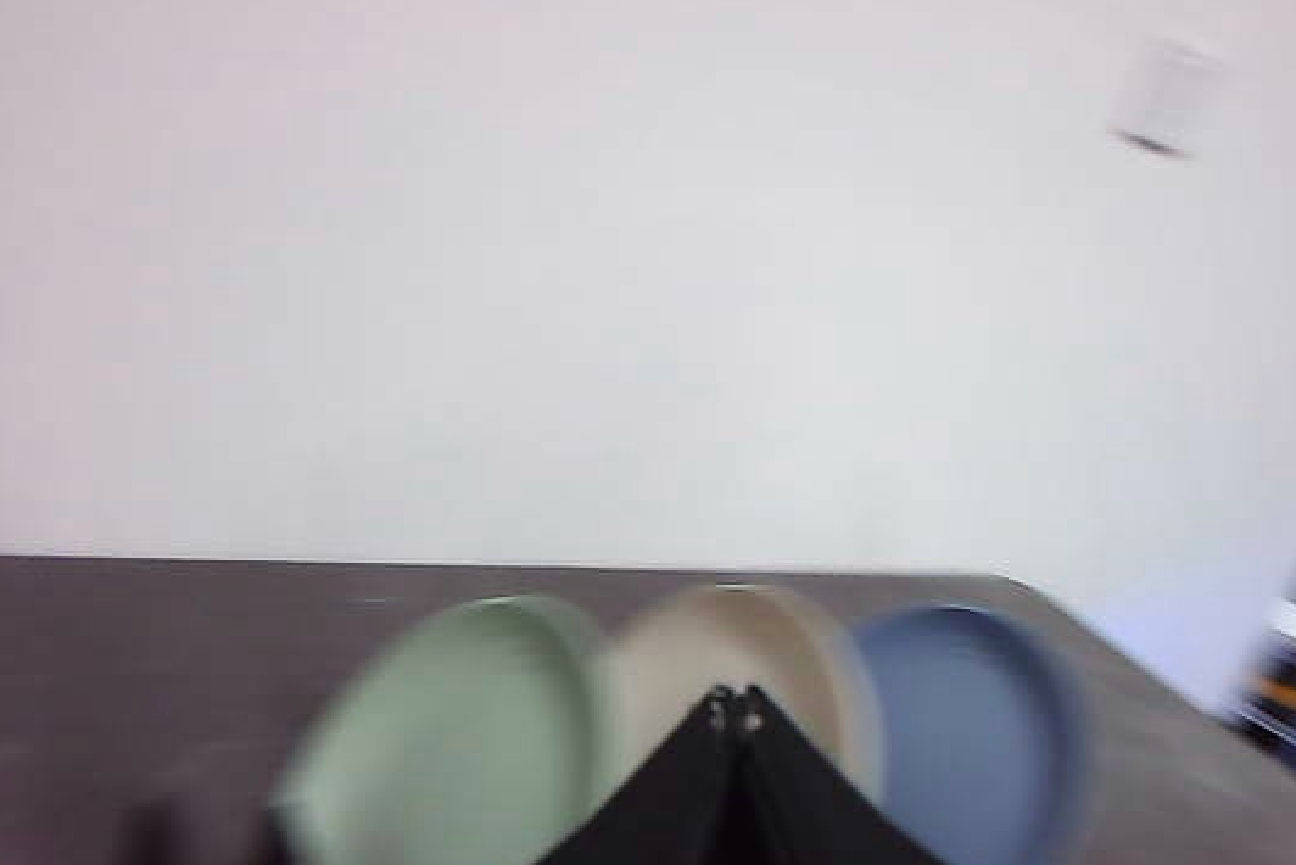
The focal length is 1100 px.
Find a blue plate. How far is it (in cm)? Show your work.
Pixel: (985, 712)
Edge pixels: (888, 769), (1087, 735)
Span in the image = sqrt((1087 - 888)^2 + (769 - 735)^2) = 202 px
Real span ≈ 11.1 cm
Distance from the camera = focal length * real span / span in the image = 1100 * 11.1 / 202 = 60.4 cm
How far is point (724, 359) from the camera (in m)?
0.886
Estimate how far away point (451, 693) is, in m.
0.509
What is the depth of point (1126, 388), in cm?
112.1
